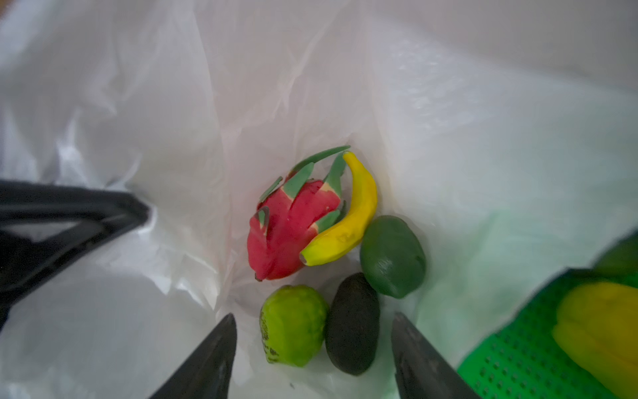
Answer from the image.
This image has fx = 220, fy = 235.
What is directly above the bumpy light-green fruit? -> A dragon fruit
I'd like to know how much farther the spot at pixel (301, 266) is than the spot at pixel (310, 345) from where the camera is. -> 3.9 cm
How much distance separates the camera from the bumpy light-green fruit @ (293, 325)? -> 21.5 cm
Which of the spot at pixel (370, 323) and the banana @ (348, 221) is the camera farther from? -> the banana @ (348, 221)
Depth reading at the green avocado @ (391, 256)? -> 21.2 cm
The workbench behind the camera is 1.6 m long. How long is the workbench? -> 1.6 m
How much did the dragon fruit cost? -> Can't tell from the photo
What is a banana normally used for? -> Eating
